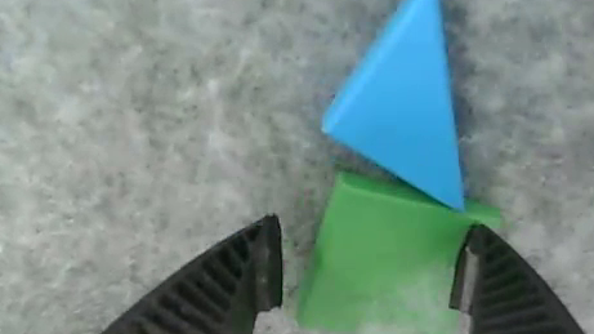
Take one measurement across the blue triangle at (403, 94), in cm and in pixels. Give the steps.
Physical size ≈ 2.2 cm
Edge pixels: (331, 103), (450, 89)
Size in the image = √((450 − 331)² + (103 − 89)²) = 120 px
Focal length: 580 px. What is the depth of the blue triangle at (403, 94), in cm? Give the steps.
Depth = focal length × physical size ÷ size in the image = 580 × 2.2 ÷ 120 = 10.6 cm
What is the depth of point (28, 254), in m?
0.13
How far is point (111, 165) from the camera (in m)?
0.12
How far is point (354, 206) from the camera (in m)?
0.12
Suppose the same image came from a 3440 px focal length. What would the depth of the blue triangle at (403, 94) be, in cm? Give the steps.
Depth = focal length × physical size ÷ size in the image = 3440 × 2.2 ÷ 120 = 63.1 cm
